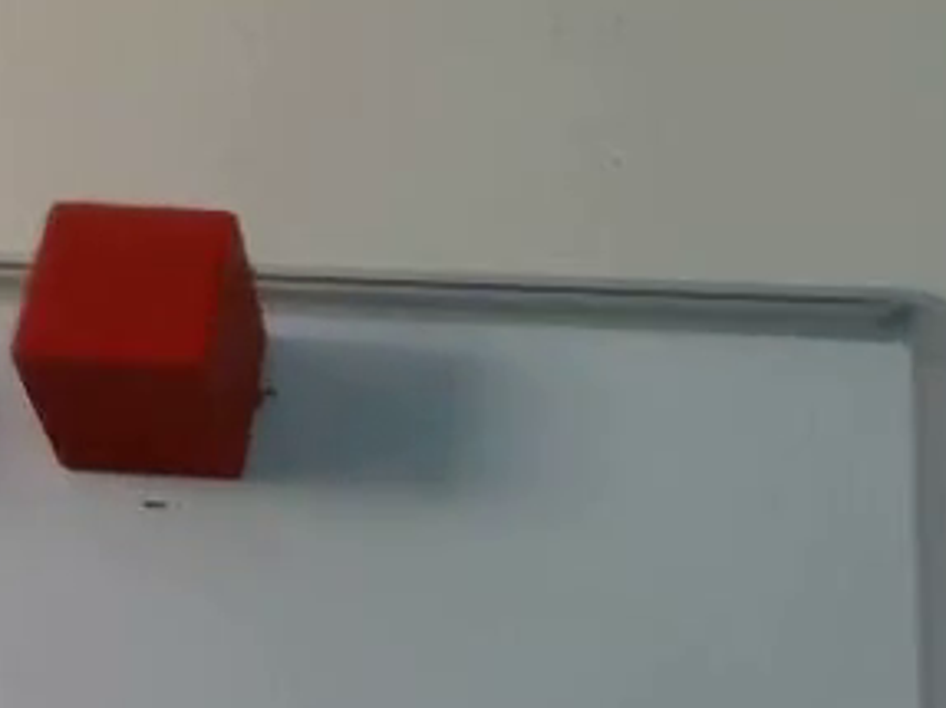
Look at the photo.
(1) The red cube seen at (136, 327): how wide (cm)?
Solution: 6.5 cm, roughly.
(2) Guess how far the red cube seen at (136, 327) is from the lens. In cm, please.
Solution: 49.0 cm, roughly.
